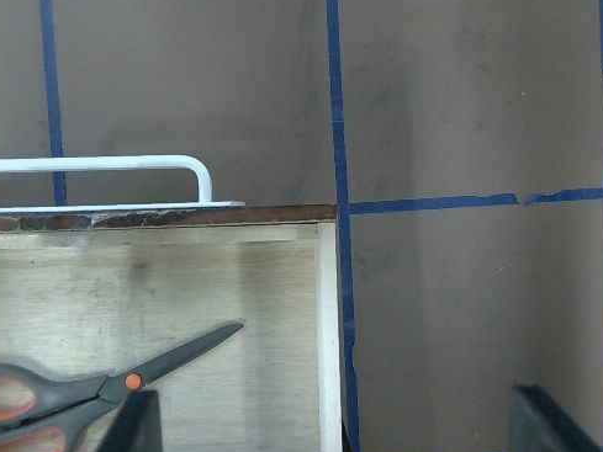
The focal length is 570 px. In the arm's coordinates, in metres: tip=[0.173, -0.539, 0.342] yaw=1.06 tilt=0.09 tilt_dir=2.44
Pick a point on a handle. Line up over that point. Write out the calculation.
Handle: at (36, 395)
Where the gripper would land: (300, 271)
Error right in the picture ≈ -0.176 m
Error up in the picture ≈ -0.077 m
Picture right, in the arm's axes = (cos(yaw), sin(yaw)) = (cos(1.06), sin(1.06)) = (0.489, 0.872)
Picture up, in the arm's axes = (-sin(yaw), cos(yaw)) = (-0.872, 0.489)
Move = error right × picture right + error up × picture up = -0.176 × (0.489, 0.872) + (-0.077) × (-0.872, 0.489) = (-0.019, -0.191) m
Goal = tip + move = (0.173, -0.539) + (-0.019, -0.191) = (0.154, -0.730) m
Distance to move = √((-0.019)² + (-0.191)²) = 0.192 m
Lined up to begin with (within 0.02 m)? 0.192 ≥ 0.02, so no
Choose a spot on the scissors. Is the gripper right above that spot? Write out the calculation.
Scissors: at (45, 424)
Where the gripper would land: (300, 271)
Error right in the picture ≈ -0.171 m
Error up in the picture ≈ -0.094 m
Picture right, in the arm's axes = (cos(yaw), sin(yaw)) = (cos(1.06), sin(1.06)) = (0.489, 0.872)
Picture up, in the arm's axes = (-sin(yaw), cos(yaw)) = (-0.872, 0.489)
Move = error right × picture right + error up × picture up = -0.171 × (0.489, 0.872) + (-0.094) × (-0.872, 0.489) = (-0.002, -0.195) m
Goal = tip + move = (0.173, -0.539) + (-0.002, -0.195) = (0.171, -0.734) m
Distance to move = √((-0.002)² + (-0.195)²) = 0.195 m
Lined up (within 0.02 m)? 0.195 ≥ 0.02, so no
